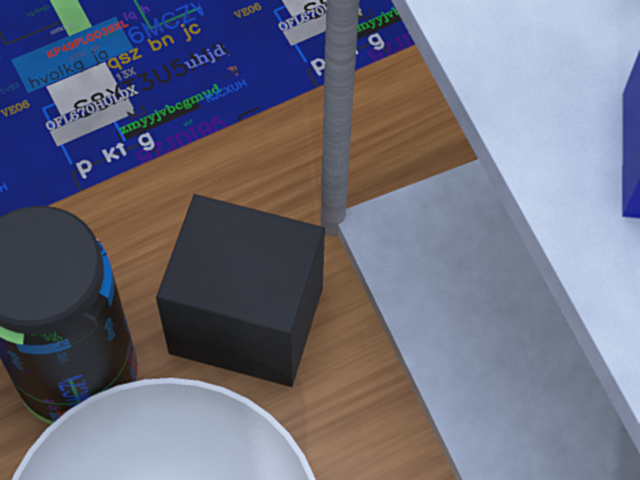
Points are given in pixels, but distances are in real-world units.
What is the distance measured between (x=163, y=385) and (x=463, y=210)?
8.48 inches

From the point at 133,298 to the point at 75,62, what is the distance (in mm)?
851

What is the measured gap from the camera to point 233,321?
74.7 centimetres

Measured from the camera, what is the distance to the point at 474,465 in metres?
0.779

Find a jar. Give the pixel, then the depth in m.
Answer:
[59,312], 0.668 m

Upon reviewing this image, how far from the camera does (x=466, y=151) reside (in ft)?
2.900

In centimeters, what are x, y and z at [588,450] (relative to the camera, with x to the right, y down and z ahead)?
(14.9, 11.7, 78.3)

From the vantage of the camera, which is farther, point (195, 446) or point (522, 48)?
point (195, 446)

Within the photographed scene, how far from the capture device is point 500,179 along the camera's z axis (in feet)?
1.747

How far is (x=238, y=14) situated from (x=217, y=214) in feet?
3.064

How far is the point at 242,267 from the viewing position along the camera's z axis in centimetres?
75.5

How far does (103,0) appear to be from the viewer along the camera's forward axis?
1.674 m

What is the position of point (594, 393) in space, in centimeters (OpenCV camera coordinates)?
(15.6, 8.7, 79.8)

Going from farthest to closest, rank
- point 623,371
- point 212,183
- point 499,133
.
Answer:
point 212,183, point 499,133, point 623,371

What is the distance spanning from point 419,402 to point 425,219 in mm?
112

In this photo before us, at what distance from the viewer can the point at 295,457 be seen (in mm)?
746

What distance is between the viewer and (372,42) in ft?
5.420
